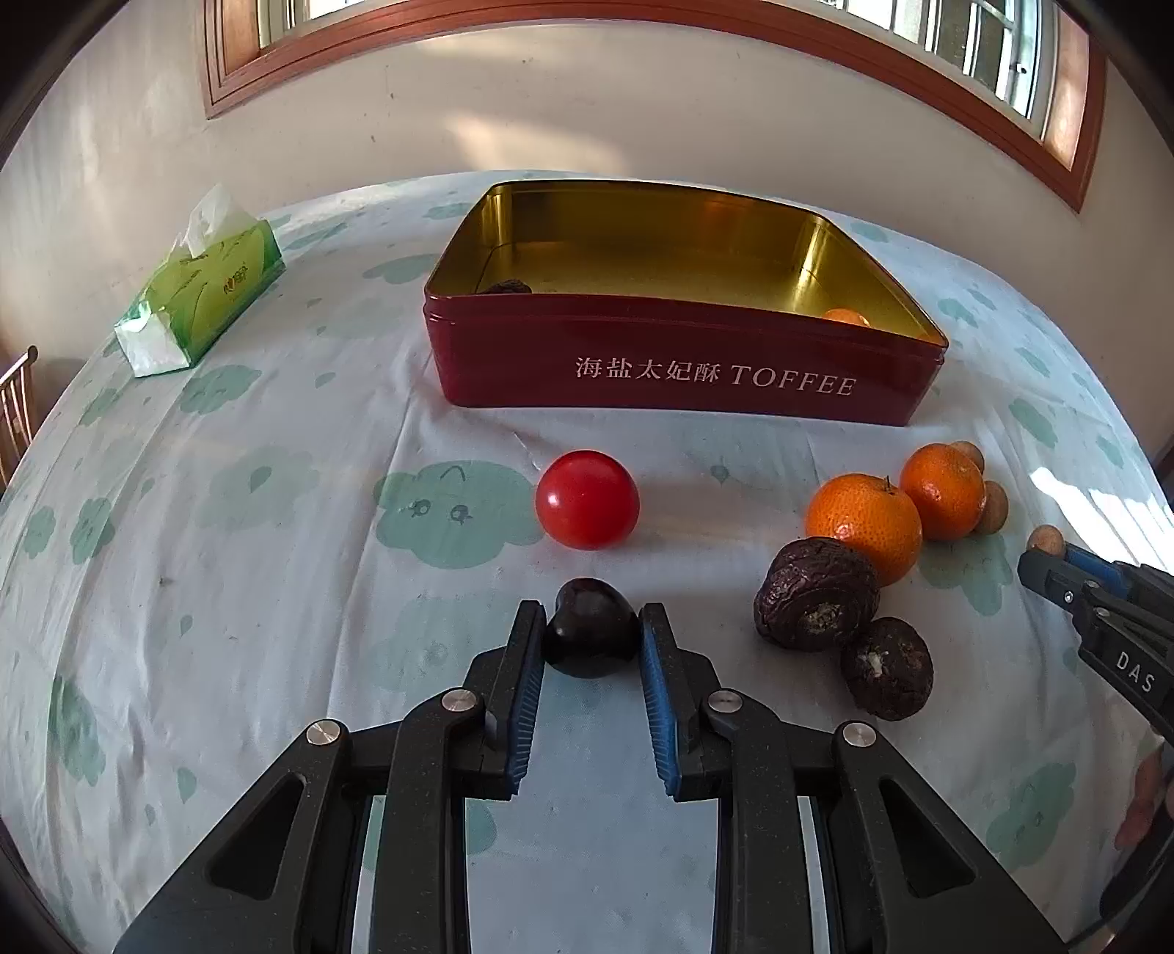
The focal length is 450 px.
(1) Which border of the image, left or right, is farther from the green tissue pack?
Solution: right
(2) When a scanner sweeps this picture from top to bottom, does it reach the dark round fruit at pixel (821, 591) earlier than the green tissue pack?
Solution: no
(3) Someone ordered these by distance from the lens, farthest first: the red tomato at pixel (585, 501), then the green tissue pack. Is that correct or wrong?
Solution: wrong
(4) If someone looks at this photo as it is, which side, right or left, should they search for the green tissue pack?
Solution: left
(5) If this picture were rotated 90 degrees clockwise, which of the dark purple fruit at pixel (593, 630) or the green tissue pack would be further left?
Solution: the dark purple fruit
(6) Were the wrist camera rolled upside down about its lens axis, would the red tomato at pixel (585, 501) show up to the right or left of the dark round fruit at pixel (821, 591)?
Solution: right
